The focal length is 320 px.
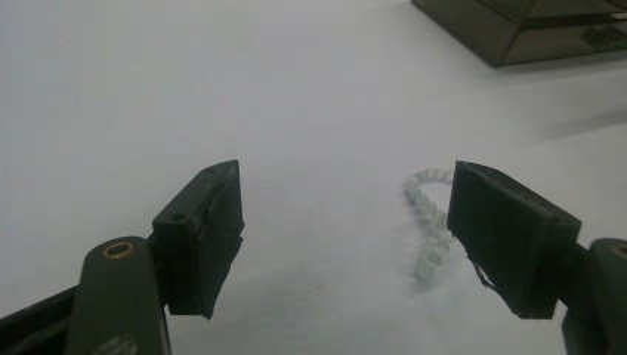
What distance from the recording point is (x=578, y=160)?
0.20 m

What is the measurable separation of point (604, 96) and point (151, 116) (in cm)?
33.6

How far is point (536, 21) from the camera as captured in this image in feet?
0.78

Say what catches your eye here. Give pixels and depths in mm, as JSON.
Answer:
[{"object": "beads", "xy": [428, 222], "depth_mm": 156}]

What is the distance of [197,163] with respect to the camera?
0.544 feet

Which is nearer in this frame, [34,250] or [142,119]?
[34,250]

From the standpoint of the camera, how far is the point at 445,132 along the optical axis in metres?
0.20

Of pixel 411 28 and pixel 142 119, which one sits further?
pixel 411 28

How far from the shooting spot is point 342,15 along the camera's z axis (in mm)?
304

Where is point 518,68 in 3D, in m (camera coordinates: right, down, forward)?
(0.174, -0.093, 0.271)

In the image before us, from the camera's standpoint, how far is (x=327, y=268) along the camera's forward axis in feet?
0.44

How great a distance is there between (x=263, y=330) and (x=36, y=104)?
0.608 ft

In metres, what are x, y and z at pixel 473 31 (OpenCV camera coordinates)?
(0.137, -0.125, 0.272)

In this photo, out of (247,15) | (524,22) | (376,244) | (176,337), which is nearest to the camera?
(176,337)

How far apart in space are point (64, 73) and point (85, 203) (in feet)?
0.38

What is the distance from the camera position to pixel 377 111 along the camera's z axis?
0.689 ft

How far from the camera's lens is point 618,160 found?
0.667ft

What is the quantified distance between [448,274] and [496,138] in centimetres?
11.2
